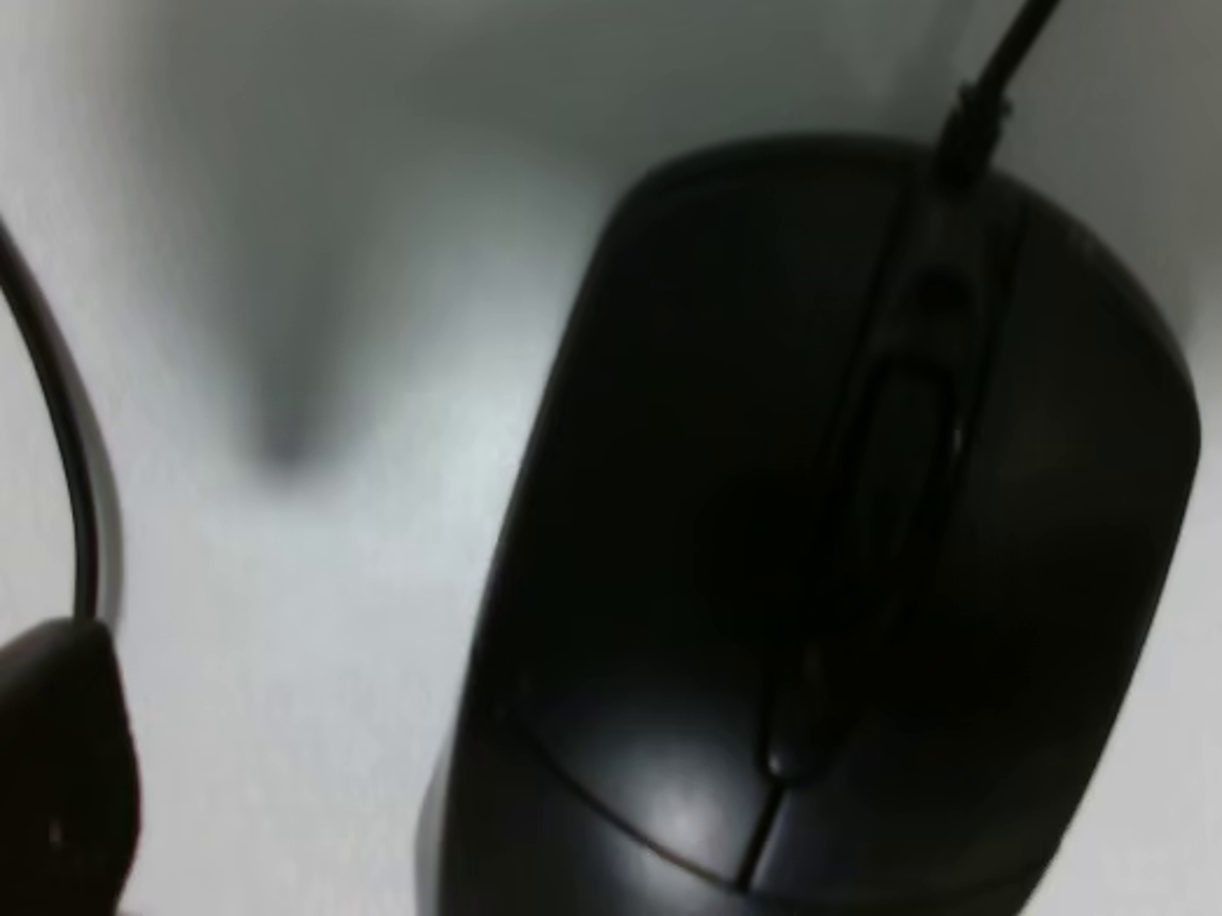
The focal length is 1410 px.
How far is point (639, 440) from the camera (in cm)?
12.7
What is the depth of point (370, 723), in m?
0.16
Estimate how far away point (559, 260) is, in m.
0.14
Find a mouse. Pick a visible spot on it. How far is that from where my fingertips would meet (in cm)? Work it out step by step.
Where the fingertips would meet: pixel (700, 707), depth: about 12.4 cm
Mouse: pixel (830, 564), depth: about 12.7 cm
Ahead = object depth - fingertip depth = 12.7 - 12.4 = 0.3 cm
Right of the fingertips: about 1.2 cm
Down from the fingertips: about -1.2 cm
Total distance = sqrt(ahead^2 + right^2 + down^2) = sqrt(0.3^2 + 1.2^2 + (-1.2)^2) = 1.7 cm
